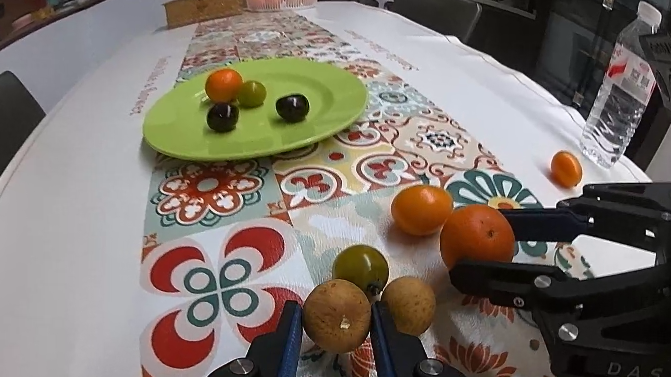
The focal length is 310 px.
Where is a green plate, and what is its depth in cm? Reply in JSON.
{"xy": [174, 127], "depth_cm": 24.0}
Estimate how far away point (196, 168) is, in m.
0.220
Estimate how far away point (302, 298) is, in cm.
15.1
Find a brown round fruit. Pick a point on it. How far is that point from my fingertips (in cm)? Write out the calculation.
Where the fingertips would meet: at (335, 311), depth ≈ 13.1 cm
Brown round fruit: at (337, 307), depth ≈ 10.7 cm
Ahead = object depth - fingertip depth = 10.7 - 13.1 = -2.4 cm
Right of the fingertips ≈ 0.1 cm
Down from the fingertips ≈ -0.8 cm
Distance = √(ahead² + right² + down²) = √((-2.4)² + 0.1² + (-0.8)²) = 2.5 cm
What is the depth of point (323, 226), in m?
0.183
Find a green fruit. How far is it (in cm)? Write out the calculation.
Position in the image: (359, 265)
Edge pixels: (339, 254), (386, 281)
Span in pixels = √((386 - 339)² + (281 - 254)²) = 54 px
Physical span ≈ 2.6 cm
Depth = focal length · physical span / span in pixels = 310 · 2.6 / 54 = 14.9 cm
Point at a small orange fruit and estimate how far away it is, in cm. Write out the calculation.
Position in the image: (420, 208)
Edge pixels: (421, 184), (421, 235)
Span in pixels = 235 - 184 = 51 px
Physical span ≈ 2.9 cm
Depth = focal length · physical span / span in pixels = 310 · 2.9 / 51 = 17.6 cm
